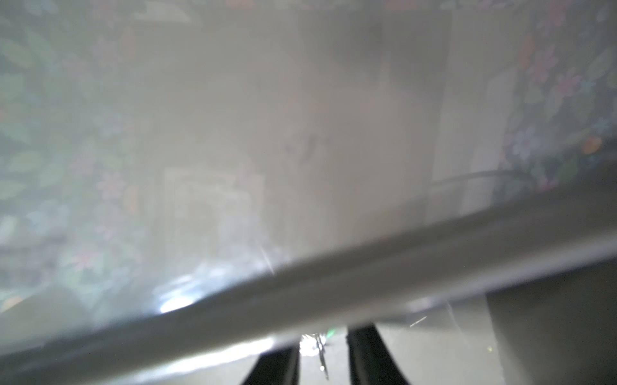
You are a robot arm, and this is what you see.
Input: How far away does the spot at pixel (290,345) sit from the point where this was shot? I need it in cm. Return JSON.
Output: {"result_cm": 7.2}
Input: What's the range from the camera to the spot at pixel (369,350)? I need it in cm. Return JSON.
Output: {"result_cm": 6.4}
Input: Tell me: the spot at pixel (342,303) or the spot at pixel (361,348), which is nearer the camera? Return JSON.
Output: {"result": "spot at pixel (361,348)"}
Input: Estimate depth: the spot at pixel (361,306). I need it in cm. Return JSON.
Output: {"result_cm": 13.3}
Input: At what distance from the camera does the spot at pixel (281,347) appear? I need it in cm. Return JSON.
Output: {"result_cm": 6.6}
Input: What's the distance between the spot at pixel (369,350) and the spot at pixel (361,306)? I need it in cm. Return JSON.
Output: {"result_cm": 7.3}
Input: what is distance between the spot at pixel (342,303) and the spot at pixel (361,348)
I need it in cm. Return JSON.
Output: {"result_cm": 7.4}
